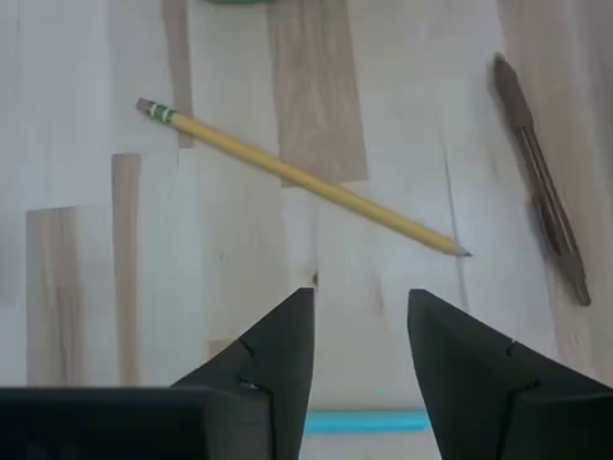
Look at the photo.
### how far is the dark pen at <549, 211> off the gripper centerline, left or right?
Estimate: 4.4 inches right.

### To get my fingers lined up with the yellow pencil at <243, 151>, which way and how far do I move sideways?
That's 2.1 inches left.

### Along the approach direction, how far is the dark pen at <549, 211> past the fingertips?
4.6 inches or so.

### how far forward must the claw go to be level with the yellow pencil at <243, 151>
4.8 inches from the fingertips.

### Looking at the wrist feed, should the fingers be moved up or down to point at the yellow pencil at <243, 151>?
Up.

